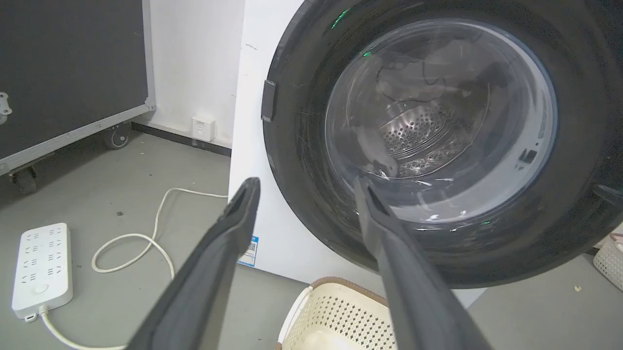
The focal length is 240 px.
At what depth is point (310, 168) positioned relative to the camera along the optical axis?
1.387ft

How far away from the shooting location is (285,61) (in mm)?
347

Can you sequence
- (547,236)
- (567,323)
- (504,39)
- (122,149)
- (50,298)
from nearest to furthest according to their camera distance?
1. (504,39)
2. (547,236)
3. (50,298)
4. (567,323)
5. (122,149)

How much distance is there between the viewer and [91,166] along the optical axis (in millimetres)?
888

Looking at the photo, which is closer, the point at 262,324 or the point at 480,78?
the point at 480,78

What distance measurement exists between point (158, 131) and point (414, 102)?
119.2cm

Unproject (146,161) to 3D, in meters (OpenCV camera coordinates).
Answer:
(-0.684, -0.034, 0.989)

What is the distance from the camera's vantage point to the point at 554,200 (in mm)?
343

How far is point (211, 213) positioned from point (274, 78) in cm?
58.8

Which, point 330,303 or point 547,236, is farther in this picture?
point 330,303

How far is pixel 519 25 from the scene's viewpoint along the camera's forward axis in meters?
0.278

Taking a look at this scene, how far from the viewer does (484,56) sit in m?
0.326

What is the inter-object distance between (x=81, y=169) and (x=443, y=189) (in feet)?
3.860

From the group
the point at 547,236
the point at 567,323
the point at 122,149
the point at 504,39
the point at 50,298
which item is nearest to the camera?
the point at 504,39

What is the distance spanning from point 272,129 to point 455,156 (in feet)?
1.059

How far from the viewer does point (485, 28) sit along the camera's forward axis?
29.8 centimetres

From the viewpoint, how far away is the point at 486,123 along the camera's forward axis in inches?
14.84

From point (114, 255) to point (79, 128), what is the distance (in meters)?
0.472

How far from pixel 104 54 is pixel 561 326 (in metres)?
1.708

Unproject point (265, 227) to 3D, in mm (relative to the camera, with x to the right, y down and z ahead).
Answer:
(-101, 133, 544)

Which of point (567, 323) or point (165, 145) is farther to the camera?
point (165, 145)

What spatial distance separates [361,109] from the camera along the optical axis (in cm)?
41.2

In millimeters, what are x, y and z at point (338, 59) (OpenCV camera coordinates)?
(44, -165, 354)
